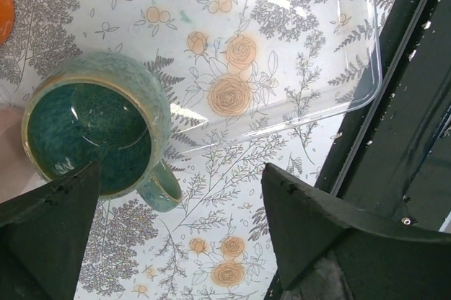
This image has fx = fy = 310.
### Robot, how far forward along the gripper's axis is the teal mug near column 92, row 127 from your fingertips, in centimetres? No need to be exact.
approximately 10 cm

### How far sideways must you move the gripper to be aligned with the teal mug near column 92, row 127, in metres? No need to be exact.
0.08 m to the left

